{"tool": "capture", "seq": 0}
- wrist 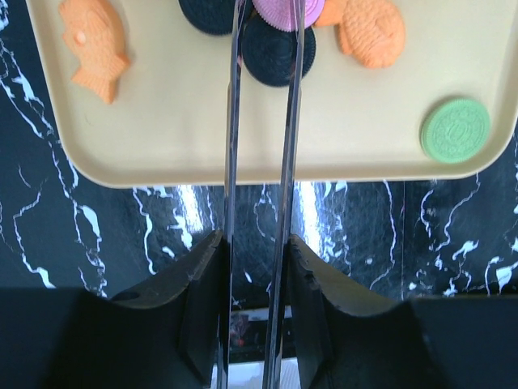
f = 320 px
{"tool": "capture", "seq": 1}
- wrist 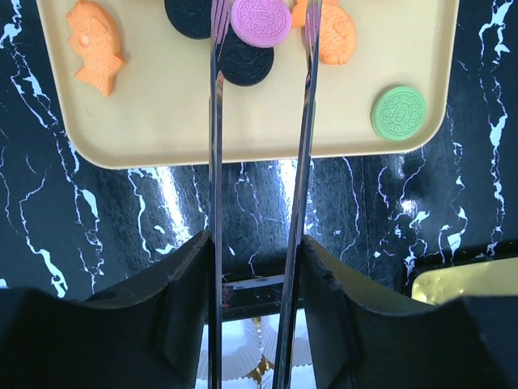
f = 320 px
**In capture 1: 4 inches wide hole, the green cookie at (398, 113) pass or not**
Yes

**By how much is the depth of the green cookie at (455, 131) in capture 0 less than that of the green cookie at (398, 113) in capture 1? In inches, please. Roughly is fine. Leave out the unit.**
2

